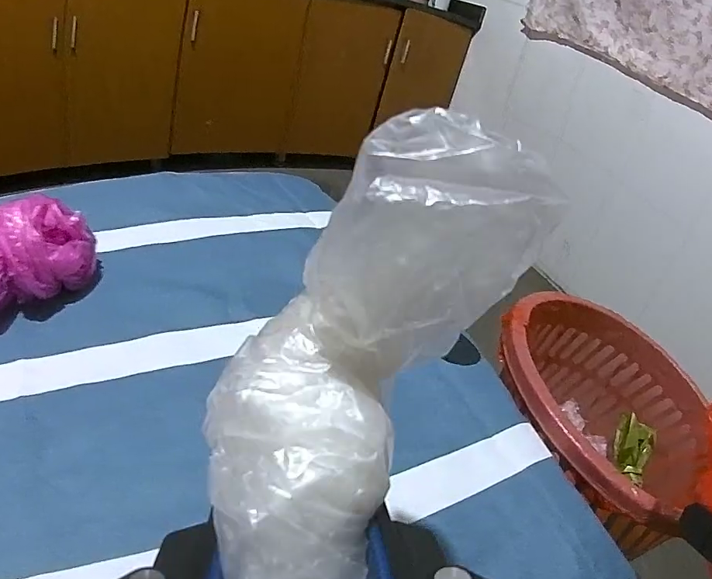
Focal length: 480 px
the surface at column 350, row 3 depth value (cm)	146.8
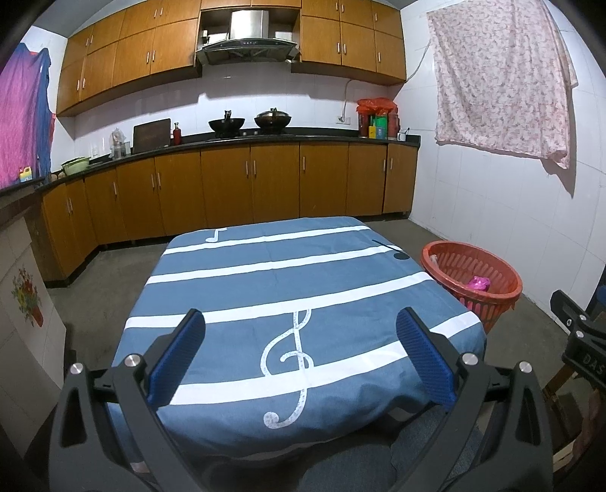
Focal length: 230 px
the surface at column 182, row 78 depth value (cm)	148.7
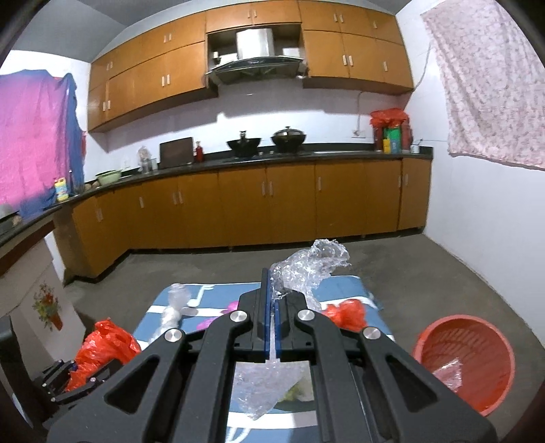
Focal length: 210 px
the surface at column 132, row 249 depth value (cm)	184.8
